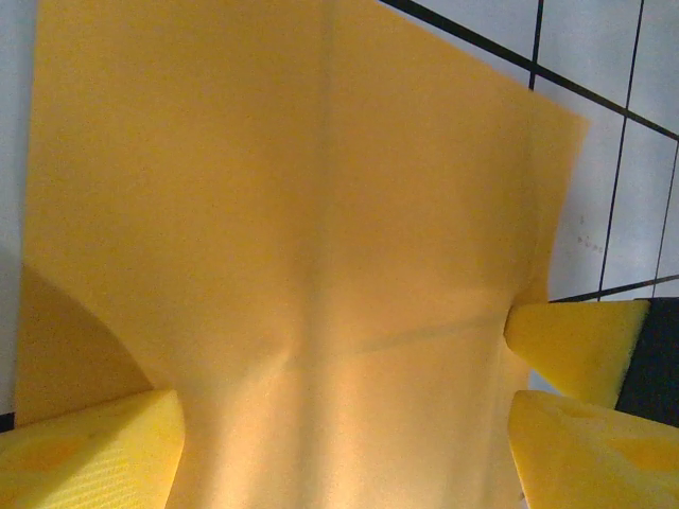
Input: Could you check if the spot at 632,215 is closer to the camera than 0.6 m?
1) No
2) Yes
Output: 2) Yes
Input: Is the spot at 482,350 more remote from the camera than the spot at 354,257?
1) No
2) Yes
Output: 2) Yes
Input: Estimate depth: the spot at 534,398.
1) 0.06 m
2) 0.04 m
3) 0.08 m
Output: 3) 0.08 m
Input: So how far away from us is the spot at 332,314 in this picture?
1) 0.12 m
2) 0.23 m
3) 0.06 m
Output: 1) 0.12 m
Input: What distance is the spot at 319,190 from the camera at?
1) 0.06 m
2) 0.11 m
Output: 2) 0.11 m
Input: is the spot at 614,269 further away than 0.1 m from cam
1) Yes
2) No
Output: 1) Yes
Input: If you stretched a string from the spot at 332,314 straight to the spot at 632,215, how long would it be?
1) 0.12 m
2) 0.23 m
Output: 2) 0.23 m
